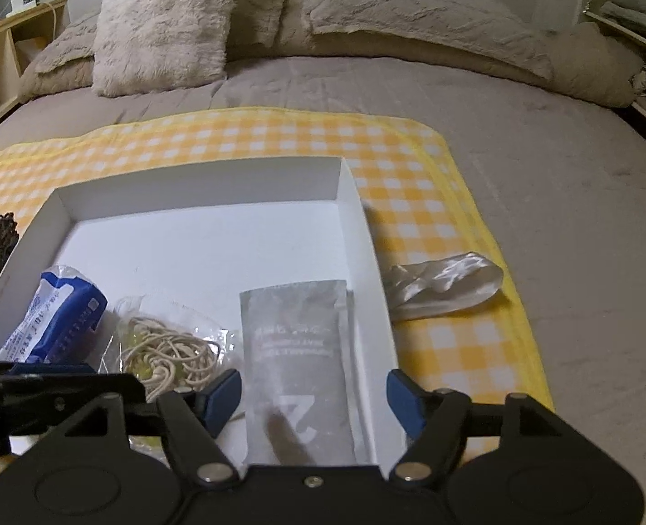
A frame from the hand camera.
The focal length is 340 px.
[request] Judging by depth only, is point (334, 56) nearer to the viewer than point (548, 343)? Reply YES or NO.
[reply] NO.
[request] I'd like to know which is nearer the camera: point (164, 157) or point (165, 50). Answer in a sentence.
[reply] It's point (164, 157).
[request] Point (327, 290) is how far from the camera? Tell me briefly.
[reply] 240 millimeters, roughly.
